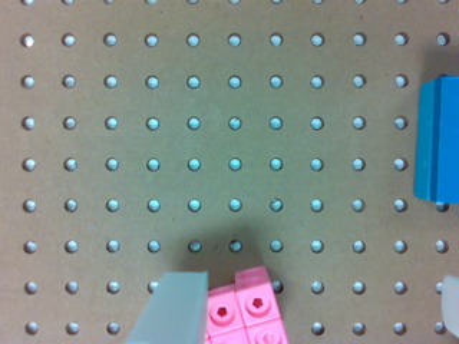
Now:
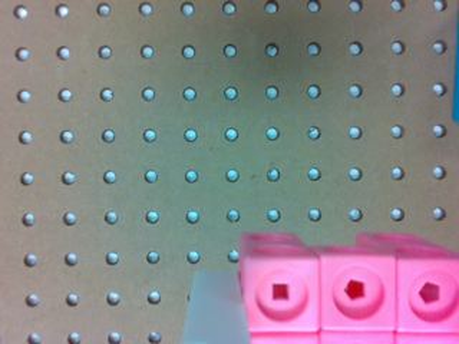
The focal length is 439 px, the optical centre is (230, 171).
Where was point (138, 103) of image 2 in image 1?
[101, 173]
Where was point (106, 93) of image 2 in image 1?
[70, 163]
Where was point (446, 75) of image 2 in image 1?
[408, 150]
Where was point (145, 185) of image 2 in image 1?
[107, 255]
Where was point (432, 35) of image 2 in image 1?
[393, 110]
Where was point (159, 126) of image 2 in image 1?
[122, 196]
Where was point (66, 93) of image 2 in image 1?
[30, 163]
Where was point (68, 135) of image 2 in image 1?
[30, 204]
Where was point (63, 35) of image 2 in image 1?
[28, 105]
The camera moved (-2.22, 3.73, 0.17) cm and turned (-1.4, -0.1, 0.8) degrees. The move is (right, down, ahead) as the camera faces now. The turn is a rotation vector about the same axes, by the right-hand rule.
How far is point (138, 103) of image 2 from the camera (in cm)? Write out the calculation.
Same point in image 1: (101, 173)
Lens distortion: small
With the camera's turn undone = (101, 173) rotated by (1.4, 0.1, -0.8) degrees = (102, 164)
Parallax in y = 164 - 103 = 61 px
Pixels from centre = 164 - 171 = -7 px
Depth = (focal length * move down - pixels from centre * move ahead) / parallax = (439 * 3.73 - (-7) * 0.17) / 61 = (1637.47 - (-1.19)) / 61 = 1638.66 / 61 = 26.9 cm
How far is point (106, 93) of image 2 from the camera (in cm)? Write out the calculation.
Same point in image 1: (70, 163)
Lens distortion: small
With the camera's turn undone = (70, 163) rotated by (1.4, 0.1, -0.8) degrees = (71, 155)
Parallax in y = 155 - 93 = 62 px
Pixels from centre = 155 - 171 = -16 px
Depth = (focal length * move down - pixels from centre * move ahead) / parallax = (439 * 3.73 - (-16) * 0.17) / 62 = (1637.47 - (-2.72)) / 62 = 1640.19 / 62 = 26.5 cm
